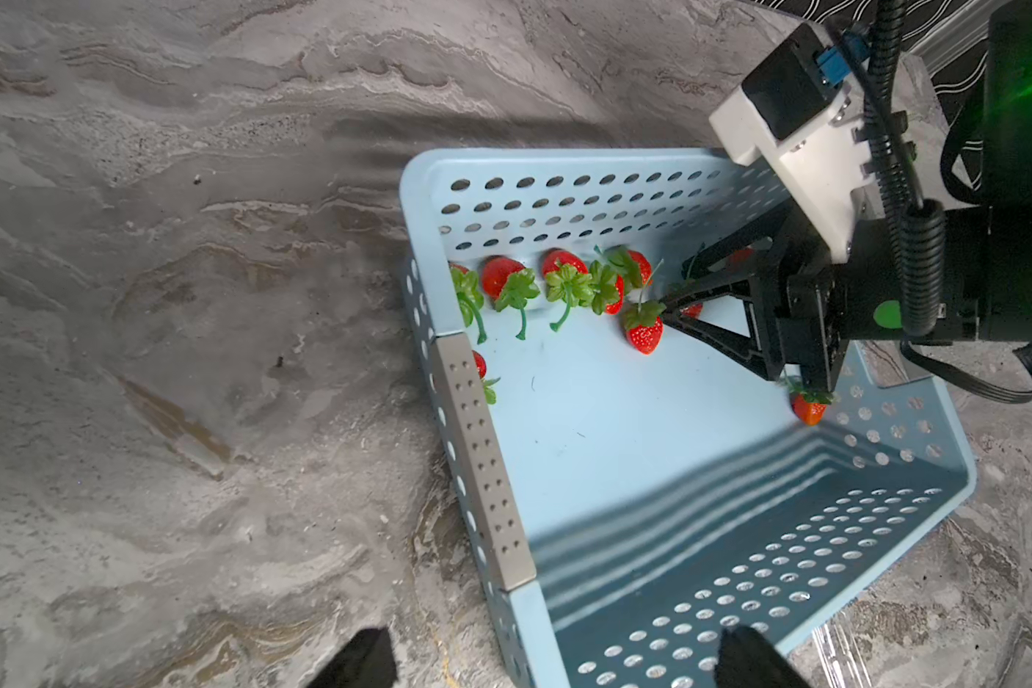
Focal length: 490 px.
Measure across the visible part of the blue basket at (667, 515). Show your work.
Actual size: about 24.8 cm
Opposite edges: (416, 158), (803, 640)
Apparent size = sqrt((803 - 416)^2 + (640 - 158)^2) = 618 px
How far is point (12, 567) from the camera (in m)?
0.164
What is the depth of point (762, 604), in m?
0.238
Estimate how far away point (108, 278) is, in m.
0.195
